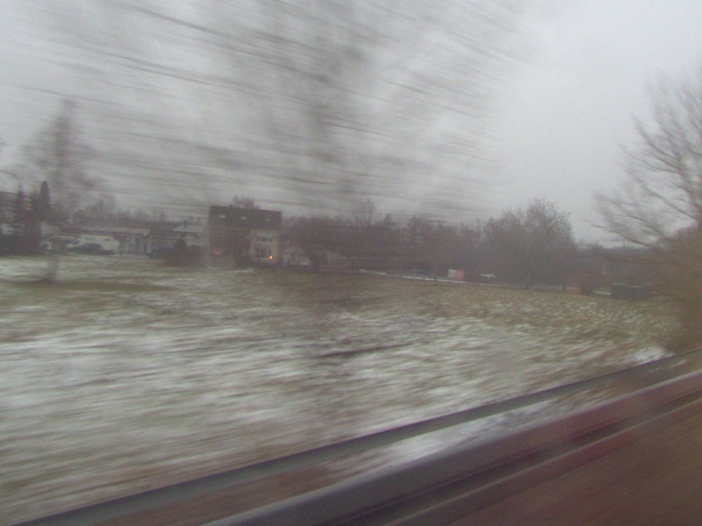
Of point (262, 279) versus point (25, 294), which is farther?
point (25, 294)

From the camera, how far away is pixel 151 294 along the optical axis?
22.8 feet

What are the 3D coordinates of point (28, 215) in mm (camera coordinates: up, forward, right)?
(520, 6833, -3650)

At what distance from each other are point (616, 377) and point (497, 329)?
10.7 metres

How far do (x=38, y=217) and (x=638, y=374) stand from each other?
69.7 ft

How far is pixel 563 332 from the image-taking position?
32491 millimetres

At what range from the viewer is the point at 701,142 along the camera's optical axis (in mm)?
17912

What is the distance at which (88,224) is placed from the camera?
162 inches

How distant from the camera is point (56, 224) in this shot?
6.87 meters

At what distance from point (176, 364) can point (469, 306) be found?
33515 mm

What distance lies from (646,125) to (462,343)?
1063 cm

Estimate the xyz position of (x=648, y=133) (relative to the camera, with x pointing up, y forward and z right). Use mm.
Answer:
(3690, 18580, 8773)

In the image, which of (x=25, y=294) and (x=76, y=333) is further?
(x=25, y=294)

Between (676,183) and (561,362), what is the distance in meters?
6.92

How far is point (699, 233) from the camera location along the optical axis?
1880 cm

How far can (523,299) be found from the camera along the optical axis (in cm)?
6036

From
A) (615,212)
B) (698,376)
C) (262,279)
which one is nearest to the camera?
(262,279)

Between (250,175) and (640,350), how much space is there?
23.3 meters

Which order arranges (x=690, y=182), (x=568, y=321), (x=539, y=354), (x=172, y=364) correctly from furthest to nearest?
(x=568, y=321) > (x=539, y=354) > (x=690, y=182) > (x=172, y=364)

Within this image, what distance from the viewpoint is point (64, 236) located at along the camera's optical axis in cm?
692

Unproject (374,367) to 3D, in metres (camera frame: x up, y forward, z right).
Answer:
(-3.05, 18.87, 0.69)

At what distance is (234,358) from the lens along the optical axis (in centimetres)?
1871

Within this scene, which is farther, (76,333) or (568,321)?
(568,321)
